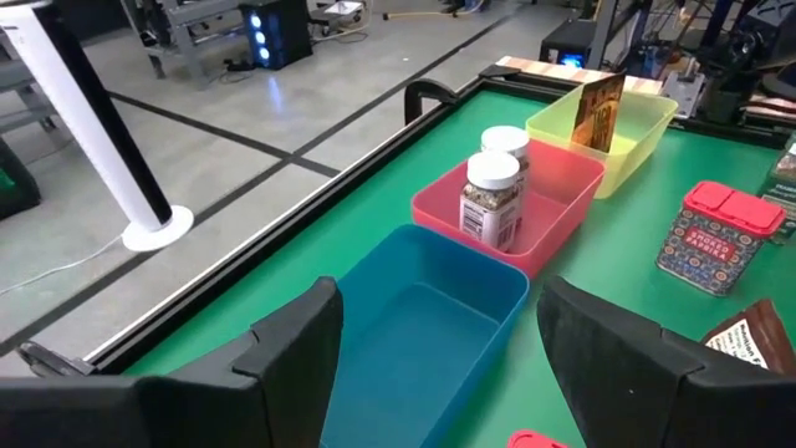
Question: Direction in the image for moving the pink tray located at (565, 173) to the blue bin located at (435, 298)? Answer up or down.
Answer: down

Question: If the pink tray located at (565, 173) were picked up and set down at the blue bin located at (435, 298), which way would it have moved across the image: left or right?
Answer: left

Question: To reach the pink tray located at (565, 173), does the spice container located at (725, 223) need to go left or right, judging by the image?
Answer: left

Question: Relative to the photo, should the spice container located at (725, 223) be pushed down or up so it arrives at the blue bin located at (435, 298)?
Answer: down

